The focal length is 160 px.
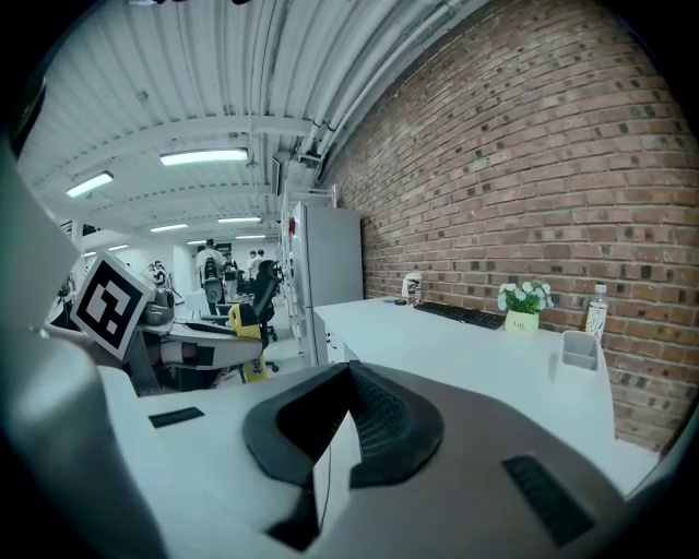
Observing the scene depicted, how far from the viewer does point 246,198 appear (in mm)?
3337

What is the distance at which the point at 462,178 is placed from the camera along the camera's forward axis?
0.63m

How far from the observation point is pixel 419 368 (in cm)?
35.3

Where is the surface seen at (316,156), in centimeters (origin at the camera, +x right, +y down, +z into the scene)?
(-46.5, -169.5, 190.9)

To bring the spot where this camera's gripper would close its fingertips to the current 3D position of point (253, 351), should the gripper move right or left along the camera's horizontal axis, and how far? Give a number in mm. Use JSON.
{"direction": "left", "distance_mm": 98}

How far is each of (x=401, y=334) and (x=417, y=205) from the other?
771 millimetres

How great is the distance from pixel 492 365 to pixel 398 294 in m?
0.86

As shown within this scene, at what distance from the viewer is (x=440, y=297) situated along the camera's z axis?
83.6 cm

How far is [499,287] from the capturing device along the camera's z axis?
55.4 centimetres

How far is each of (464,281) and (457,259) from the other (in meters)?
0.11

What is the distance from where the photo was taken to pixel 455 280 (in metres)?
0.75

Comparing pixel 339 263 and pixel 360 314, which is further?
pixel 339 263

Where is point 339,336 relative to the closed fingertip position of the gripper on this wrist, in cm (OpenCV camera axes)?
(-3.5, 14.9, 47.9)

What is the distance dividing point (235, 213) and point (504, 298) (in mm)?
5162

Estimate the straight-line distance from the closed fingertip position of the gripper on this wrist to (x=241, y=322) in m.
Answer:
0.13

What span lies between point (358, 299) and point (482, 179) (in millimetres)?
1213

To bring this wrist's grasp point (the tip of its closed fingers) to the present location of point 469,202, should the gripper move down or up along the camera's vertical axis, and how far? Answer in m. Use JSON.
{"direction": "up", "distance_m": 0.419}

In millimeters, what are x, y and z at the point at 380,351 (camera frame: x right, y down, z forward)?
(88, 203, 459)

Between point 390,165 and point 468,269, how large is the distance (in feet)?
3.01

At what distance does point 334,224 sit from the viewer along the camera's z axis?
1317 millimetres

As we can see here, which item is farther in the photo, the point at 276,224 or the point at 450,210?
the point at 276,224

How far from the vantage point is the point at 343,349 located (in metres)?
0.74

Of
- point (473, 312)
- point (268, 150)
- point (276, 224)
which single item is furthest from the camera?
point (276, 224)

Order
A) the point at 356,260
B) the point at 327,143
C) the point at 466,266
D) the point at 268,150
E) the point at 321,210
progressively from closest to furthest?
the point at 466,266, the point at 321,210, the point at 356,260, the point at 327,143, the point at 268,150

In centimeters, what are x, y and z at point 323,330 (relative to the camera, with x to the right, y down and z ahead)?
(-22.2, 40.5, 133.4)

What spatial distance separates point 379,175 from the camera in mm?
1183

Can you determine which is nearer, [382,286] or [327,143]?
[382,286]
